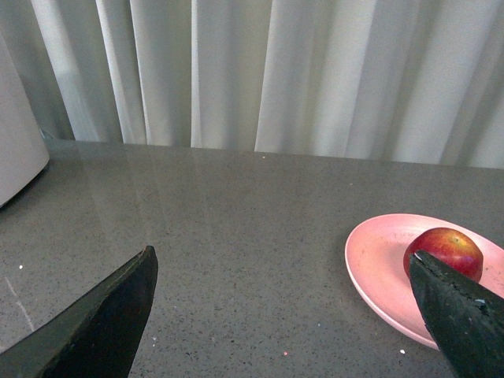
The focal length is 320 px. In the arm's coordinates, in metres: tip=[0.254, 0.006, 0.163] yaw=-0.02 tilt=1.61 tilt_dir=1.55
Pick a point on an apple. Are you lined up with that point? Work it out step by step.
Apple: pixel (445, 243)
Spot straight below the gripper: below the picture
Error right in the picture ≈ 0.222 m
Error up in the picture ≈ 0.213 m
Picture right, in the arm's axes = (cos(yaw), sin(yaw)) = (cos(-0.02), sin(-0.02)) = (1.000, -0.020)
Picture up, in the arm's axes = (-sin(yaw), cos(yaw)) = (0.020, 1.000)
Move = error right × picture right + error up × picture up = 0.222 × (1.000, -0.020) + 0.213 × (0.020, 1.000) = (0.226, 0.209) m
Target = tip + move = (0.254, 0.006) + (0.226, 0.209) = (0.480, 0.215) m
Distance to move = √(0.226² + 0.209²) = 0.308 m
Lined up (within 0.02 m)? 0.308 ≥ 0.02, so no
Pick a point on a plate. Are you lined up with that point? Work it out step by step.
Plate: pixel (376, 243)
Spot straight below the gripper: below the picture
Error right in the picture ≈ 0.183 m
Error up in the picture ≈ 0.295 m
Picture right, in the arm's axes = (cos(yaw), sin(yaw)) = (cos(-0.02), sin(-0.02)) = (1.000, -0.020)
Picture up, in the arm's axes = (-sin(yaw), cos(yaw)) = (0.020, 1.000)
Move = error right × picture right + error up × picture up = 0.183 × (1.000, -0.020) + 0.295 × (0.020, 1.000) = (0.189, 0.291) m
Target = tip + move = (0.254, 0.006) + (0.189, 0.291) = (0.443, 0.297) m
Distance to move = √(0.189² + 0.291²) = 0.347 m
Lined up (within 0.02 m)? 0.347 ≥ 0.02, so no
